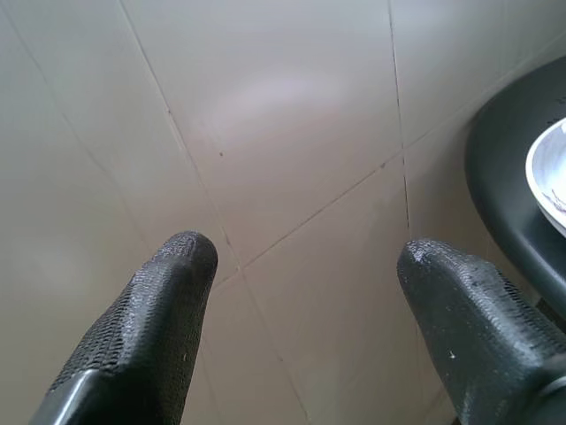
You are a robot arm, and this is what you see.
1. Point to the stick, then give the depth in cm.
This image doesn't seem to have a stick in it.
